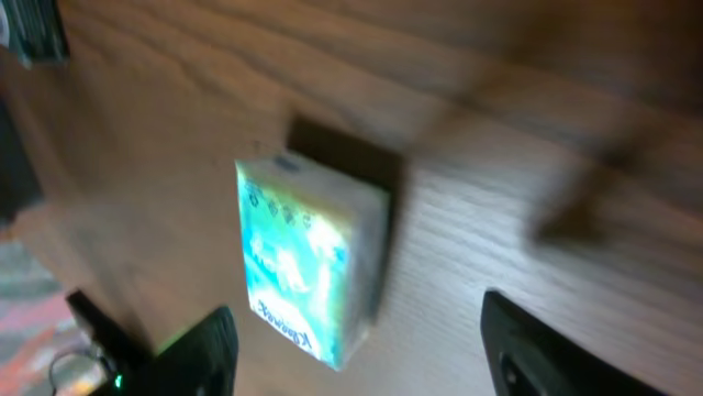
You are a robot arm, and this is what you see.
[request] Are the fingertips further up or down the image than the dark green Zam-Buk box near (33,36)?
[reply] down
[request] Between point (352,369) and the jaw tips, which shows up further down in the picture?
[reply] point (352,369)
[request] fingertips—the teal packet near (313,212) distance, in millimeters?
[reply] 35mm
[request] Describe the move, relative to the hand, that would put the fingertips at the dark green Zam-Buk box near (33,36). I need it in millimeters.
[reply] 190mm left, 70mm up, 159mm forward
